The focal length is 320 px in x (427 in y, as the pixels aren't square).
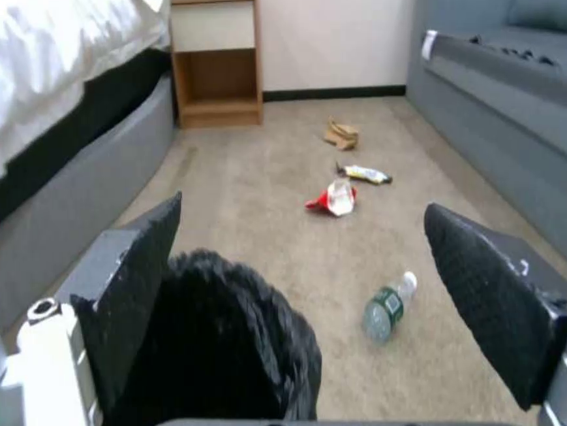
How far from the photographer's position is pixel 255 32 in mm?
1433

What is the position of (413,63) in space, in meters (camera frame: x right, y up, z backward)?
(0.691, 0.592, -1.692)

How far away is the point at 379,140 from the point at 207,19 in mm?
849

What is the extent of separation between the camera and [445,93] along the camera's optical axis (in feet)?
4.388

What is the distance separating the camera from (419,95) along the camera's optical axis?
1625 millimetres

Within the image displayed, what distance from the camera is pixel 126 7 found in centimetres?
102.7

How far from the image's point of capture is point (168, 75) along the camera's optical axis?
4.889 ft

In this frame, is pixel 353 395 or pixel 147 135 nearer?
pixel 353 395

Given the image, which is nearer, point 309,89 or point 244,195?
point 244,195

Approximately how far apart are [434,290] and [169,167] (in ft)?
3.181

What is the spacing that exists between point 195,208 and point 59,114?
1.367 feet

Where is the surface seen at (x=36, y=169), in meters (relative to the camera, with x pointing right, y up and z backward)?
(-0.544, 0.072, -0.685)

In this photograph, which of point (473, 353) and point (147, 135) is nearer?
point (473, 353)

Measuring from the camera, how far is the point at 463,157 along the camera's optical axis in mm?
1237

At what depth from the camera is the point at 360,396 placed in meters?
0.560

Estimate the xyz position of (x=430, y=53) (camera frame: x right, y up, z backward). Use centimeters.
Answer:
(66.1, 53.4, -143.3)

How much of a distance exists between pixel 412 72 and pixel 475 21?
12.51 inches

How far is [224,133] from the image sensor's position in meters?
1.493

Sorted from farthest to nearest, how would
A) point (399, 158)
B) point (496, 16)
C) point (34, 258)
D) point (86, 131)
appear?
point (496, 16)
point (399, 158)
point (86, 131)
point (34, 258)

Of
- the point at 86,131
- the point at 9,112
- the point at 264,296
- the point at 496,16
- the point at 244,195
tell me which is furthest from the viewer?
the point at 496,16

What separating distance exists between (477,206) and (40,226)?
119.8cm

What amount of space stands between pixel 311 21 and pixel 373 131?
0.604 metres

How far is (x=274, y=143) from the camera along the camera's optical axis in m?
1.389
